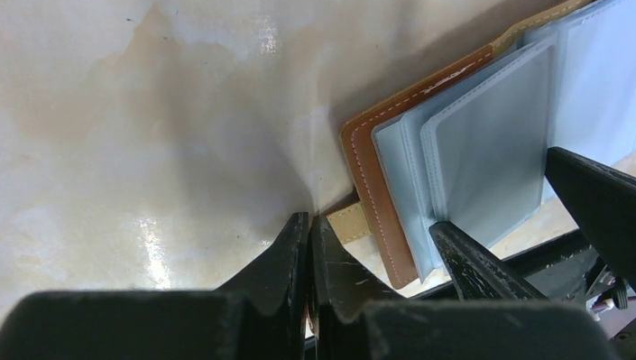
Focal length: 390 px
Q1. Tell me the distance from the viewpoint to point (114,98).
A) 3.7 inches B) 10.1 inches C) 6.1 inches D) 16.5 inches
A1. A

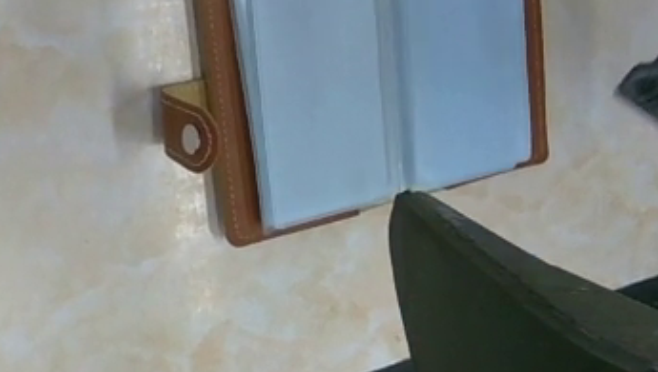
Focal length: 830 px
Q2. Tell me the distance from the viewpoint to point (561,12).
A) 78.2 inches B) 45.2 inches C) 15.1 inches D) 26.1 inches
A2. C

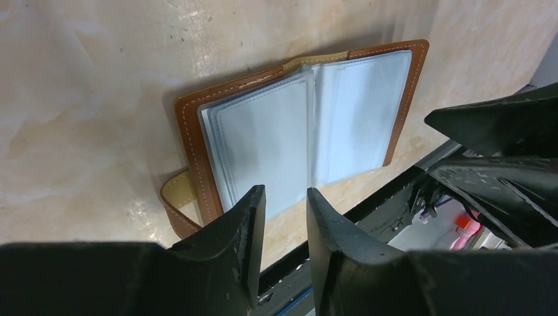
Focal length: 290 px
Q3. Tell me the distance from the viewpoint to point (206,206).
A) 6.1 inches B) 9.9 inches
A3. A

